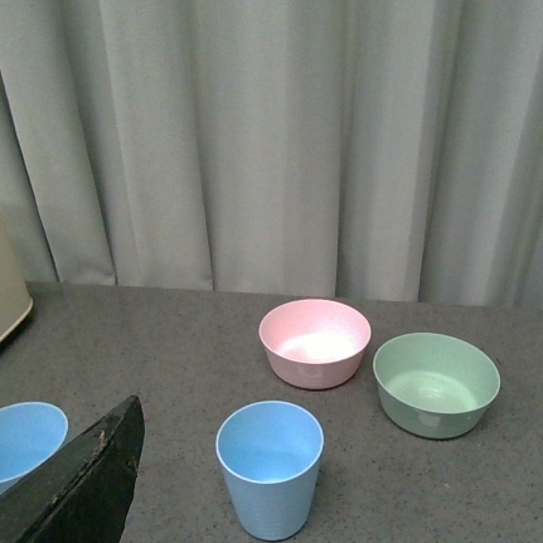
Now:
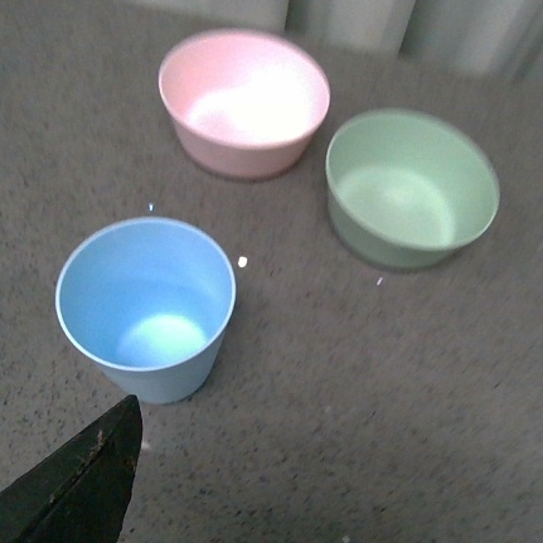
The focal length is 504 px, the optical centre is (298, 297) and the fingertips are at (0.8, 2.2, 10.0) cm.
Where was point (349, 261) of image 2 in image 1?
[401, 437]
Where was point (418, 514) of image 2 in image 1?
out of view
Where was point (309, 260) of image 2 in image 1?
[371, 438]
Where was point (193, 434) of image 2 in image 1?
out of view
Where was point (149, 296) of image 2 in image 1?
[262, 461]
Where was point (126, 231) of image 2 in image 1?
[251, 409]
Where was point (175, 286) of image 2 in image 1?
[278, 452]
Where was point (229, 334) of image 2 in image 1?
[319, 490]
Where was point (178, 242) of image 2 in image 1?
[283, 415]
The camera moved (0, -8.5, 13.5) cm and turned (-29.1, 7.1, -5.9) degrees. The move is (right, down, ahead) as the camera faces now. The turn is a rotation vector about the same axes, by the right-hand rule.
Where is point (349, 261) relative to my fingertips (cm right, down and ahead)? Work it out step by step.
In image 1: (401, 437)
Lens distortion: small
Without the rotation = (401, 437) rotated by (29.1, -7.1, 5.9) degrees = (334, 182)
Shift in y = 182 − 261 = -79 px
Pixels from centre = 182 − 297 = -115 px
Depth = (focal length × move down − pixels from centre × move ahead) / shift = (504 × (-8.5) − (-115) × 13.5) / (-79) = (-4284 − (-1552.5)) / (-79) = -2731.5 / (-79) = 34.6 cm
Right of the camera = (x − centre x) × depth / focal length = (349 − 298) × 34.6 / 504 = 3.5 cm
Down from the camera = (y − centre y) × depth / focal length = (261 − 297) × 34.6 / 504 = -2.5 cm
Offset = (right, down, depth) − fingertips = (3.5, -2.5, 34.6) − (0.8, 2.2, 10.0) = (2.7, -4.7, 24.6) cm
Between the fingers? no
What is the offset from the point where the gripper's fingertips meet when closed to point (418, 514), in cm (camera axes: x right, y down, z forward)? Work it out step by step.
In image 1: out of view, so can't triangulate
Depth ≈ 27.2 cm
Right of the camera ≈ 6.6 cm
Down from the camera ≈ 11.9 cm
Offset = (right, down, depth) − fingertips = (6.6, 11.9, 27.2) − (0.8, 2.2, 10.0) = (5.8, 9.7, 17.2) cm
Between the fingers? no
